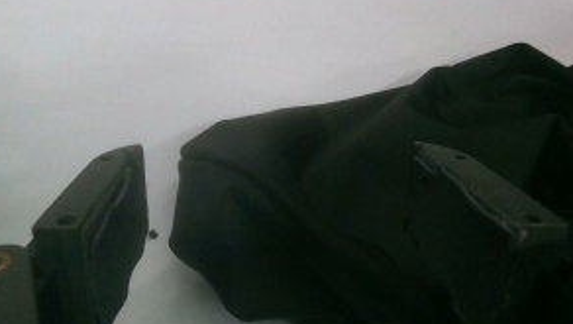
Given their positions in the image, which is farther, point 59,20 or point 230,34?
point 230,34

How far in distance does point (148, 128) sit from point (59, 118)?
0.04 meters

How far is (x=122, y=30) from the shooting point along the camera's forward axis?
200 millimetres

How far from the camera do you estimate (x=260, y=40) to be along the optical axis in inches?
8.95

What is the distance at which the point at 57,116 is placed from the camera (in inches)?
6.46

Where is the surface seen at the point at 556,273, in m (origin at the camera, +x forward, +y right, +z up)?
(0.071, 0.041, -0.017)

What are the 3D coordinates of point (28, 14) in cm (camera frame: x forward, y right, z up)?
(18.7, -12.3, 7.0)

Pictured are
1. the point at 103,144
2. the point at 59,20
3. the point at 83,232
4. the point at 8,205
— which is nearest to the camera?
the point at 83,232

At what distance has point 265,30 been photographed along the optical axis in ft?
0.77

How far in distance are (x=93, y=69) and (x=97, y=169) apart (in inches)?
4.65

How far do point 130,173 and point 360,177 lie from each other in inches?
4.42

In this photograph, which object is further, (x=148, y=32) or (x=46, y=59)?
(x=148, y=32)

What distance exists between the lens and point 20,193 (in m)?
0.14

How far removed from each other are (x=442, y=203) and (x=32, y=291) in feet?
0.24

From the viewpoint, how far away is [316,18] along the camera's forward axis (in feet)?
0.83

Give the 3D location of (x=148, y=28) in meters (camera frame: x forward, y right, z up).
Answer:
(0.206, -0.070, 0.067)

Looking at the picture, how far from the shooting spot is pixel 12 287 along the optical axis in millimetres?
58

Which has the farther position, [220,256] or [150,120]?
[150,120]

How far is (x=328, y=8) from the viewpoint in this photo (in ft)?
0.86

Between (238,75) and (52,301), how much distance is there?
158 millimetres

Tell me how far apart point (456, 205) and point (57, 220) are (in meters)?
0.07

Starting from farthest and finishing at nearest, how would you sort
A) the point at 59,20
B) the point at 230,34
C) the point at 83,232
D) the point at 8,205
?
1. the point at 230,34
2. the point at 59,20
3. the point at 8,205
4. the point at 83,232

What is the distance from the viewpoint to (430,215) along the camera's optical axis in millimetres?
92
